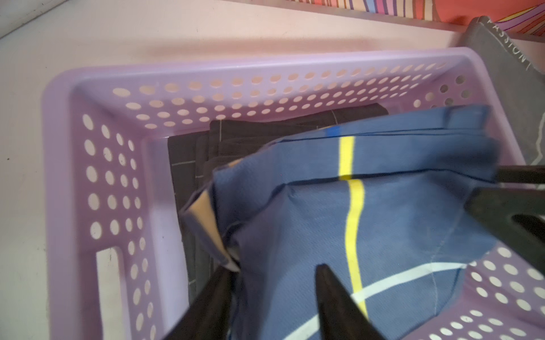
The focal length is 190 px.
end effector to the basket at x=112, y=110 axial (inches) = 2.8
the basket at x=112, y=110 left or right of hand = left
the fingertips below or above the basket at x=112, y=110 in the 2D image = below
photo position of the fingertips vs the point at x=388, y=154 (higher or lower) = lower
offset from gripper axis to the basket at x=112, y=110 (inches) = 4.3 left, then 2.4 up
